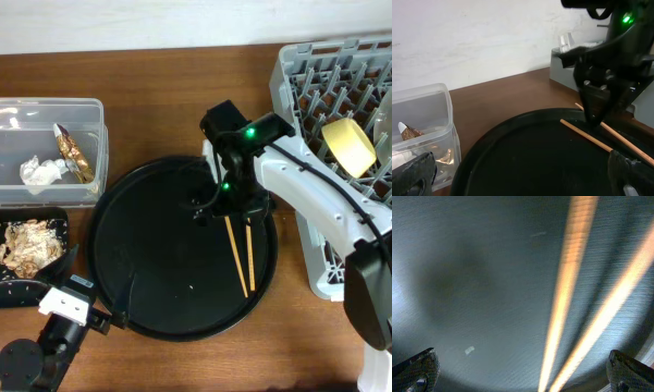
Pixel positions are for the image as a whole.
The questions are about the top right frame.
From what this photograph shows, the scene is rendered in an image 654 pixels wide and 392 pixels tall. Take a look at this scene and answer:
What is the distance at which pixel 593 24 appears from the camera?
78.7 cm

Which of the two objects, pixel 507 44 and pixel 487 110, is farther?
pixel 507 44

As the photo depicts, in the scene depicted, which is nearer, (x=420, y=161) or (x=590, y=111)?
(x=420, y=161)

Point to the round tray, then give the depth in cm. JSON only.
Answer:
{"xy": [528, 158], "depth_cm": 32.0}

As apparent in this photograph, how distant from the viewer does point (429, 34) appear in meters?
0.52

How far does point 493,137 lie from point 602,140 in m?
0.22

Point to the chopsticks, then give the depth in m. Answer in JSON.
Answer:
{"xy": [593, 140], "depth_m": 0.346}

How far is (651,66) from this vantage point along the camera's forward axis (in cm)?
22.7

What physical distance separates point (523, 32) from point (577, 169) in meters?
0.51

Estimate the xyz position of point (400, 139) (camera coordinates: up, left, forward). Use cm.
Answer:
(-9.1, 26.8, 38.4)

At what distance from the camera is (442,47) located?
1.798 feet

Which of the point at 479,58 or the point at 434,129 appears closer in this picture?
the point at 434,129

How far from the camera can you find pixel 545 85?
598 millimetres

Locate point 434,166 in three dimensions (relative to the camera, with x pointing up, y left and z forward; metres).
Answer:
(-0.037, 0.047, 0.094)

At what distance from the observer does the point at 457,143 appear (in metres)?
0.34

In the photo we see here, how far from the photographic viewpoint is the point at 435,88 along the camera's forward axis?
374 mm

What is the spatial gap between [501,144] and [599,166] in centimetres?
18.2

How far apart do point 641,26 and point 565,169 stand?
23.3 cm

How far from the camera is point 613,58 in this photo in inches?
8.21

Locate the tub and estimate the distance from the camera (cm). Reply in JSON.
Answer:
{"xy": [447, 146], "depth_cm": 27.0}
